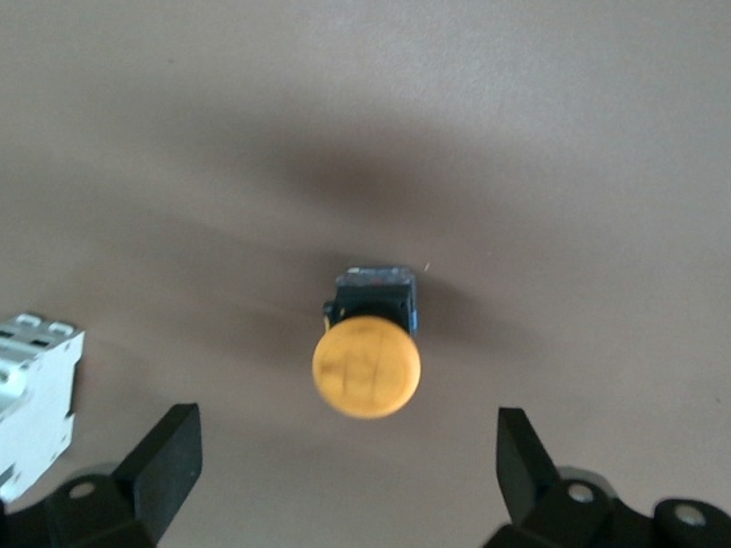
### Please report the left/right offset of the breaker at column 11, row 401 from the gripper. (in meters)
Roughly 0.155 m left.

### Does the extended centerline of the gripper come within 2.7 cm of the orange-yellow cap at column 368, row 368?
Yes.

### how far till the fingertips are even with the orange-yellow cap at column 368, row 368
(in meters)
0.018 m from the fingertips.

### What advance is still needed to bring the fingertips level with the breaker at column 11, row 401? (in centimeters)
Still 5.7 cm.

